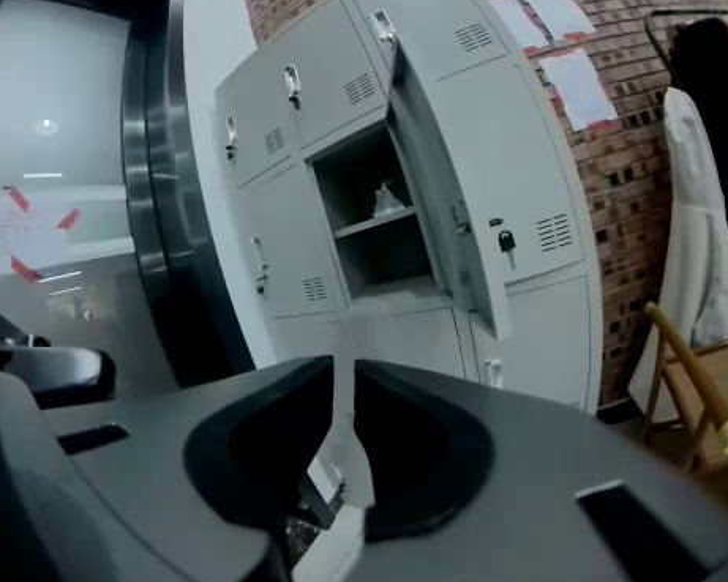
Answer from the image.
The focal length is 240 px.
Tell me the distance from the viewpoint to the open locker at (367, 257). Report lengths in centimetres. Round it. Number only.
84
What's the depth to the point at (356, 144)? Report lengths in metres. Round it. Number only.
0.53
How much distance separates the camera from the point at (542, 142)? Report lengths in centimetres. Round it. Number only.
35
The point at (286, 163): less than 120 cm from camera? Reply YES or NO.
YES
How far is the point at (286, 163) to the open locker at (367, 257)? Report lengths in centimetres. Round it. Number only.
42
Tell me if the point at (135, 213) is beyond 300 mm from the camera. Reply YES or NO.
YES
